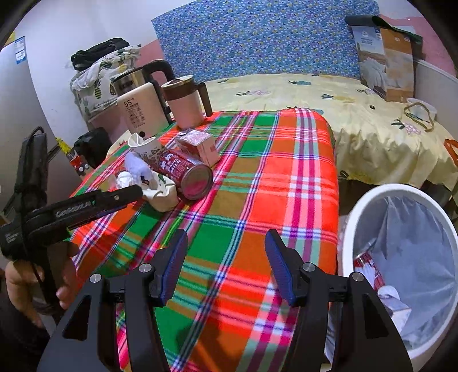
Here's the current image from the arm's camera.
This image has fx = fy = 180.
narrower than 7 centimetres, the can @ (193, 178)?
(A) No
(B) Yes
(B) Yes
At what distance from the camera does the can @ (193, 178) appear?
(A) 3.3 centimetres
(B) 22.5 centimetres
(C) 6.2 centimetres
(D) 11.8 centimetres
(B) 22.5 centimetres
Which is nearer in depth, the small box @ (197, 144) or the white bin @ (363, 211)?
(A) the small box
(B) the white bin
(B) the white bin
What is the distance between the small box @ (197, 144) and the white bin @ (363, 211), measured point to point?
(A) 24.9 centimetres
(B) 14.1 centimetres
(A) 24.9 centimetres
